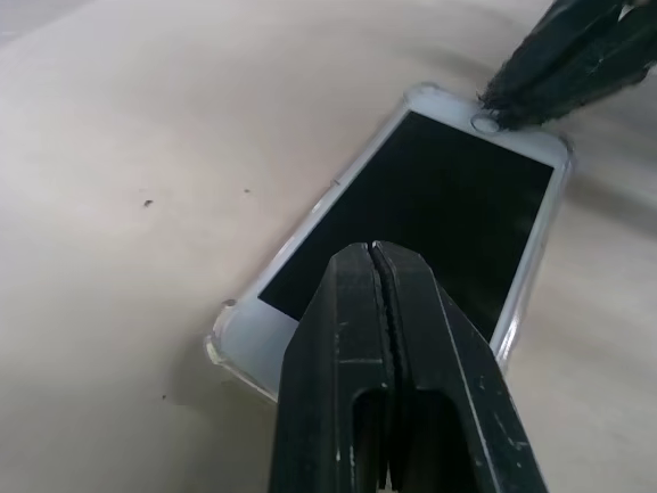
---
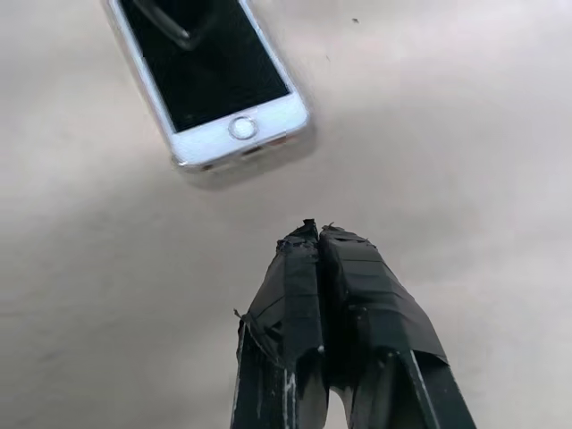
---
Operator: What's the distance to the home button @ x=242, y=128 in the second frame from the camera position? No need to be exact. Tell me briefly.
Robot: Maybe 0.13 m.
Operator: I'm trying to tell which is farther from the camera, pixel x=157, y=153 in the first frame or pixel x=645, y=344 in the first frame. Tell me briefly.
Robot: Farther: pixel x=157, y=153 in the first frame
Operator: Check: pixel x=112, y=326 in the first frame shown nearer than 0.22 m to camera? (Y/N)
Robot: Y.
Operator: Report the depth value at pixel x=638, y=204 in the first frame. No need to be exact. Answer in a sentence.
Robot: I'd estimate 0.13 m.
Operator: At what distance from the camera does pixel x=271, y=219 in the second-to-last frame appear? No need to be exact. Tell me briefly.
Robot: Somewhere near 0.12 m.
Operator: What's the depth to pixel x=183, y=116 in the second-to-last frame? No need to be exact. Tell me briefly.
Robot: 0.14 m, roughly.
